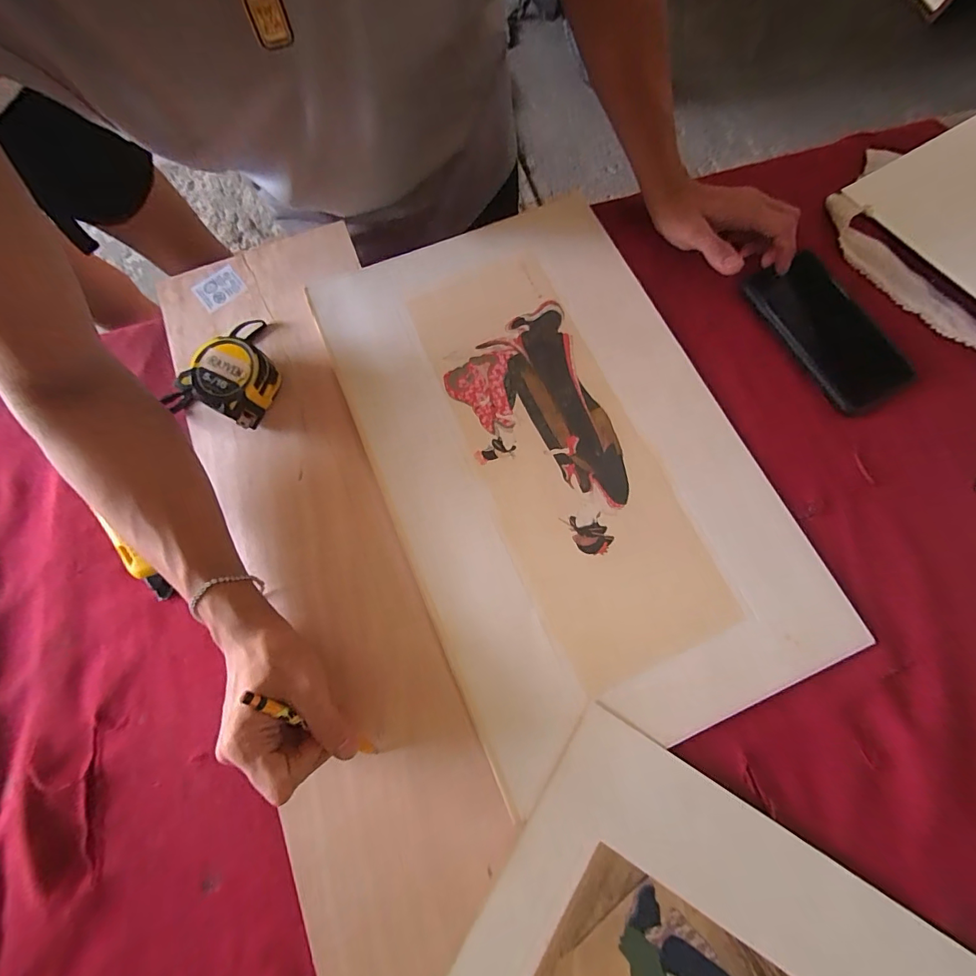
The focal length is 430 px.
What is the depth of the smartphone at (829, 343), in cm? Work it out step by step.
Opposite edges: (760, 268), (874, 408)
Real size across the line of sight ~ 17.2 cm
Size in pixels = sqrt((874 - 760)**2 + (408 - 268)**2) = 181 px
Depth = focal length * real size / size in pixels = 430 * 17.2 / 181 = 40.9 cm
